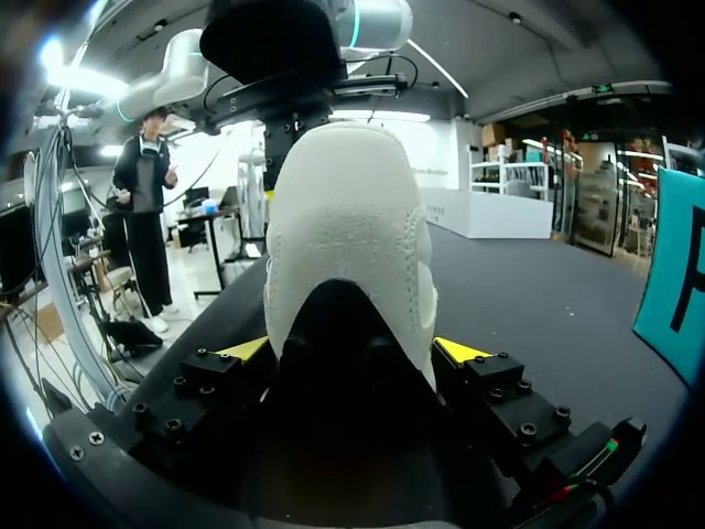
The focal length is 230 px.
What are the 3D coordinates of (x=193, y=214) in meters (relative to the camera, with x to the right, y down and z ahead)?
(-1.376, -0.391, 1.623)

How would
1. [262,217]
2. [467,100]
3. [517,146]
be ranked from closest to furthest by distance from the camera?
1. [262,217]
2. [517,146]
3. [467,100]

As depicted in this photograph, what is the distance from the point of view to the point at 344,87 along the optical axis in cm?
11.9

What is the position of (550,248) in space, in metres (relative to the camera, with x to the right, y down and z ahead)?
(0.423, -0.025, 0.371)

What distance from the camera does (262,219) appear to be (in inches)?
82.51

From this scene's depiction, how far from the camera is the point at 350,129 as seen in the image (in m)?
0.082

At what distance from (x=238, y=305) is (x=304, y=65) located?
207 millimetres

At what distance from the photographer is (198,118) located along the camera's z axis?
358.3 centimetres

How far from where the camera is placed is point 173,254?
11.486 feet

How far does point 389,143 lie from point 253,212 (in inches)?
87.75

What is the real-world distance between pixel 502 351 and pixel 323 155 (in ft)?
0.519

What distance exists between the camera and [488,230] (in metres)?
0.447

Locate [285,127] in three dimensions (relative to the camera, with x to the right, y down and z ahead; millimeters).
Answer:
(-44, -85, 128)

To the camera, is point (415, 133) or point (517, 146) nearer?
point (517, 146)

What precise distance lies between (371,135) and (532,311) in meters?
0.203

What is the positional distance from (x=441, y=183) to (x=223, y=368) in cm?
479.8

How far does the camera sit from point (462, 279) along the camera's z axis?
0.818 feet

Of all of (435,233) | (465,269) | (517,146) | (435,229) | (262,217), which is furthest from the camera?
(517,146)

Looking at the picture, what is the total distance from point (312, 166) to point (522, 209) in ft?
1.798

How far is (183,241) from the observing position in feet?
11.672

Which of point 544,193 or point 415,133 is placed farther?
point 415,133

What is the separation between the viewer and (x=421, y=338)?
8.2cm

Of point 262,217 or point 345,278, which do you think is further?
point 262,217
